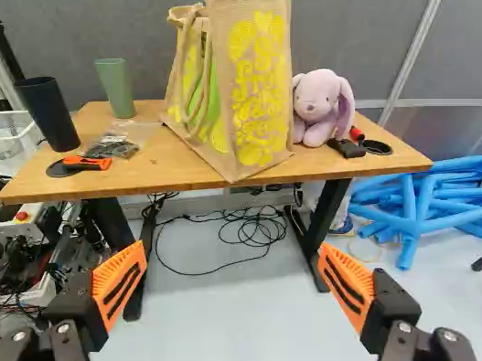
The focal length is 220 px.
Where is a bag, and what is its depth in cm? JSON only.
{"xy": [252, 93], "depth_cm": 41.3}
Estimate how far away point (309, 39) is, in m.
0.986
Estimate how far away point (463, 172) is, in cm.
145.8
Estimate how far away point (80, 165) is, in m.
0.511
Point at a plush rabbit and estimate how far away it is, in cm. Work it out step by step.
Pixel: (318, 105)
Edges: (323, 69), (323, 143)
Size in pixels = 143 − 69 = 74 px
True size ≈ 18.7 cm
Distance = focal length × true size / size in pixels = 220 × 18.7 / 74 = 55.6 cm
